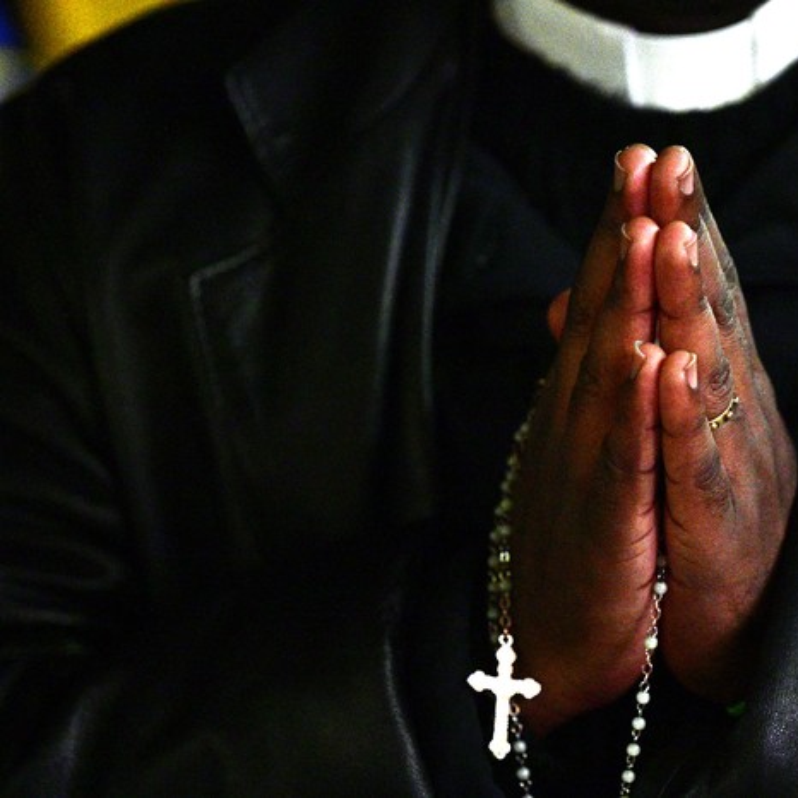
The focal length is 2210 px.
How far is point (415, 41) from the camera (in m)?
0.945
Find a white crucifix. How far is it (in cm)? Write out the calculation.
Position in the image: (504, 692)
Opposite edges: (500, 757), (506, 636)
Span in pixels = √((506 - 500)² + (757 - 636)²) = 121 px
Actual span ≈ 4.1 cm
Distance from the camera = focal length · actual span / span in pixels = 2210 · 4.1 / 121 = 74.9 cm
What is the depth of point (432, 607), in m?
0.781
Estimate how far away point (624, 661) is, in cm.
73.7
